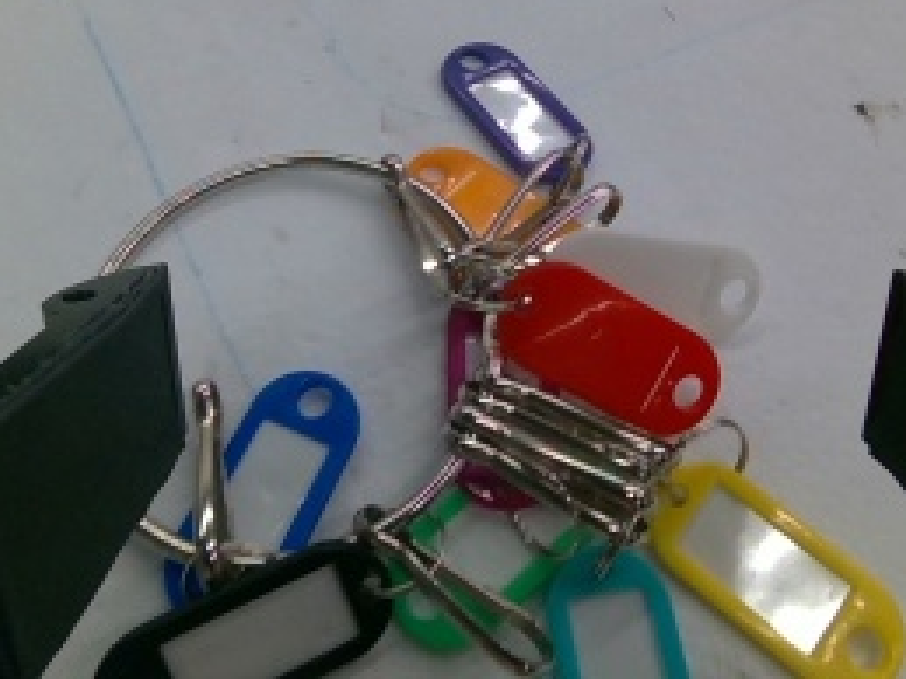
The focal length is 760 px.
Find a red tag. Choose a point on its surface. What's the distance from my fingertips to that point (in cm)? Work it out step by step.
Where the fingertips would meet: pixel (512, 309), depth ≈ 11.4 cm
Red tag: pixel (585, 337), depth ≈ 14.3 cm
Ahead = object depth − fingertip depth = 14.3 − 11.4 = 2.9 cm
Right of the fingertips ≈ 1.6 cm
Down from the fingertips ≈ 0.7 cm
Total distance = √(ahead² + right² + down²) = √(2.9² + 1.6² + 0.7²) = 3.4 cm
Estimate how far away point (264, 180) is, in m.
0.17
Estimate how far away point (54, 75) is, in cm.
18.5
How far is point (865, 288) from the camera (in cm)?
17.2
